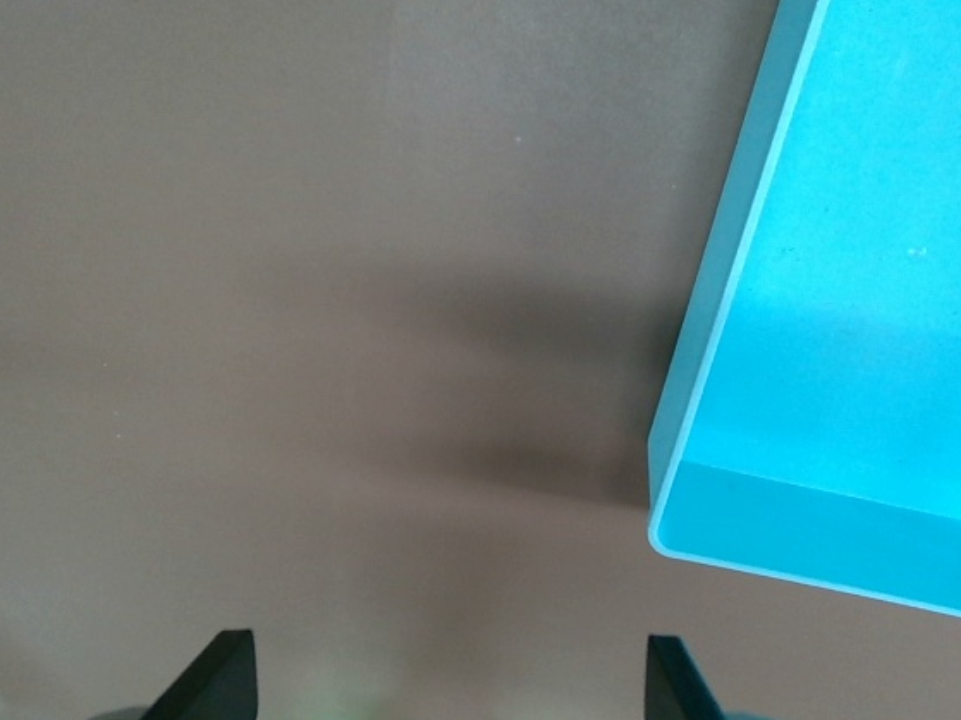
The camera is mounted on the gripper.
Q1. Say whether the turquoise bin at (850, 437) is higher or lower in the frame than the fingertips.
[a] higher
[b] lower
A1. a

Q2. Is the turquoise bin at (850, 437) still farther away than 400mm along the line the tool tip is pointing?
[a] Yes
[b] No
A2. b

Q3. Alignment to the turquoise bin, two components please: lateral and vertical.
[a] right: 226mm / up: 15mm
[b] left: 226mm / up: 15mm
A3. a

